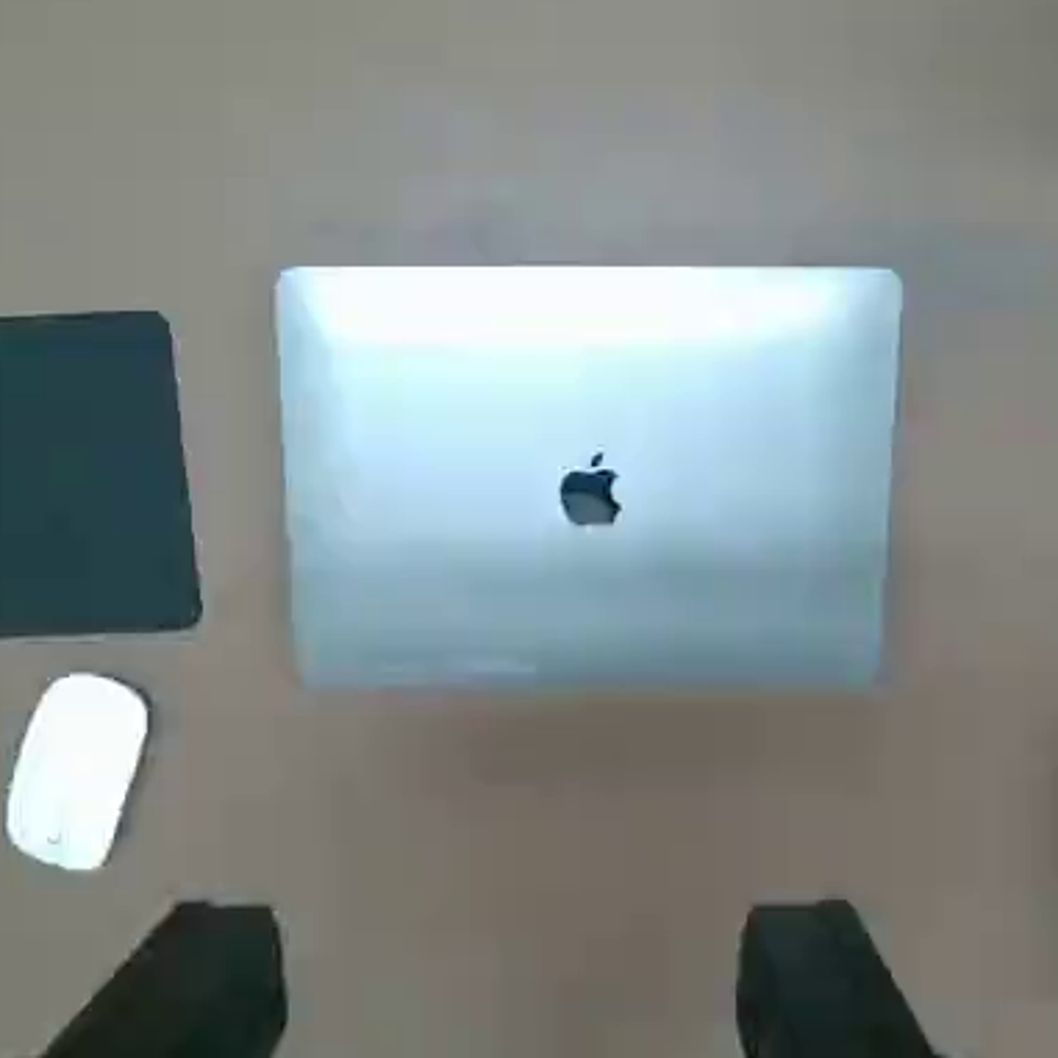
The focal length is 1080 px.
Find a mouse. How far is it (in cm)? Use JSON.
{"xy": [76, 770], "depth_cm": 56.8}
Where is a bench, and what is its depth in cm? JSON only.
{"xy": [526, 79], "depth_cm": 51.2}
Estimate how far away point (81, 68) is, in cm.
50.8
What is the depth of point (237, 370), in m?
0.537
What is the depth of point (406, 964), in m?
0.603
